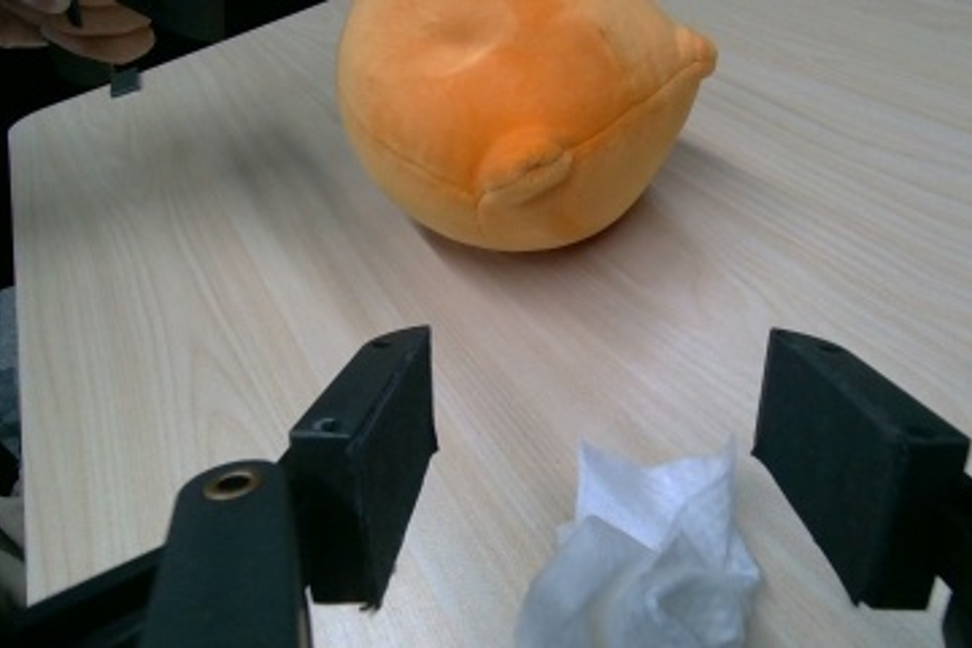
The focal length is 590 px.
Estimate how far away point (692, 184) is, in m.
0.267
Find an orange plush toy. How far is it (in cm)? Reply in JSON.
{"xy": [517, 101], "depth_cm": 18.4}
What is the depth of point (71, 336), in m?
0.260
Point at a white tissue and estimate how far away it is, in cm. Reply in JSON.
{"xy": [649, 576], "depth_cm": 11.6}
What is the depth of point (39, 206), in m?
0.345
